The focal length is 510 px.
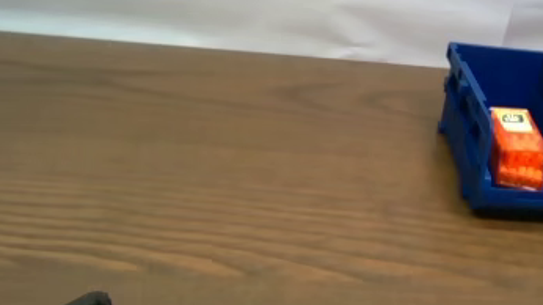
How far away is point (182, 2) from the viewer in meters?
0.609

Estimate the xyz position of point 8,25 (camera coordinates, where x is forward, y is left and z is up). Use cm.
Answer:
(65.7, 30.8, 15.1)

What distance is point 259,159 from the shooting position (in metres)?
0.439

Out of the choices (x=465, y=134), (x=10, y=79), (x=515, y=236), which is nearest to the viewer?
(x=515, y=236)

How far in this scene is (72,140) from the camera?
460 mm

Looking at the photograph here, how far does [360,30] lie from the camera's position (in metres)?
0.594

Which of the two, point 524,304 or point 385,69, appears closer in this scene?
point 524,304

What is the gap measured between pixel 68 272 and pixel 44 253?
0.025 m

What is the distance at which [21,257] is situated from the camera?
13.65 inches

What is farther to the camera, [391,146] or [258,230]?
[391,146]

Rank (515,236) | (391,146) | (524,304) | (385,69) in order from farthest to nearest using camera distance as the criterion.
(385,69)
(391,146)
(515,236)
(524,304)

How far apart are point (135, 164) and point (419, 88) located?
1.026 ft

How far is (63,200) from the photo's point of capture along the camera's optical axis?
15.47 inches

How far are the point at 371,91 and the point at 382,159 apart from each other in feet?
0.423

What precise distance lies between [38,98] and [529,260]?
1.501 ft

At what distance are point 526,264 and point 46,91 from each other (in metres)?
0.459

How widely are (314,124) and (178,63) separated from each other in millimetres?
195

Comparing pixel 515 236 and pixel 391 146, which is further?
pixel 391 146

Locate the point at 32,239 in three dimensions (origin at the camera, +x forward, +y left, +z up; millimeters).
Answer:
(360, 153, -57)

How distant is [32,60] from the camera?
1.939 feet

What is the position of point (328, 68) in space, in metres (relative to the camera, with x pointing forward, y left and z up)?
(0.595, -0.070, 0.099)

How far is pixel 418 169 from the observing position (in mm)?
429

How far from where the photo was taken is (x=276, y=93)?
538 mm
